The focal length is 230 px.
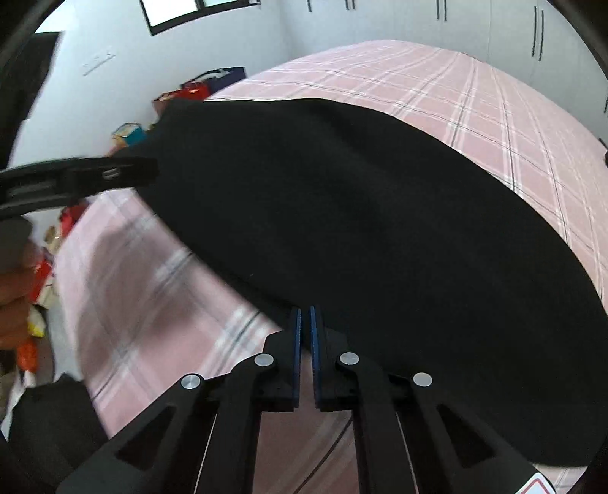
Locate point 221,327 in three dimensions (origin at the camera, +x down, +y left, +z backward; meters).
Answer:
(0.044, 0.053, -0.132)

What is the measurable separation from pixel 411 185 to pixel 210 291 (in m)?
0.169

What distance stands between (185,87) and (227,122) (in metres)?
1.584

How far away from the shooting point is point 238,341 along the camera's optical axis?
0.415ft

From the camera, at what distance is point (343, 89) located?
0.287m

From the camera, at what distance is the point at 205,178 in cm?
20.5

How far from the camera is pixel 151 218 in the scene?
0.197m

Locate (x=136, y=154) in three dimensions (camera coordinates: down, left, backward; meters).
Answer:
(-0.158, 0.269, -0.271)

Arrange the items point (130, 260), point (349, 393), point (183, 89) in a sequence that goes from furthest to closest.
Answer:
point (183, 89), point (130, 260), point (349, 393)

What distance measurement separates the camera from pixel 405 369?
107 mm

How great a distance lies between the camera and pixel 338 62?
0.394 m

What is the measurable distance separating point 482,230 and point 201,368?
0.698ft

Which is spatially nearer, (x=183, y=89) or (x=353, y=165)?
(x=353, y=165)

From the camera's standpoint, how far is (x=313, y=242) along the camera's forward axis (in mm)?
152

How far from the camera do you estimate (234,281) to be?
0.484ft

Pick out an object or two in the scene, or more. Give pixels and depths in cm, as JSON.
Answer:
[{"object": "pants", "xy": [361, 227], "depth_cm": 15.3}]

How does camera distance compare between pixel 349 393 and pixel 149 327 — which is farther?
pixel 149 327

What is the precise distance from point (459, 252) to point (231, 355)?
157 mm
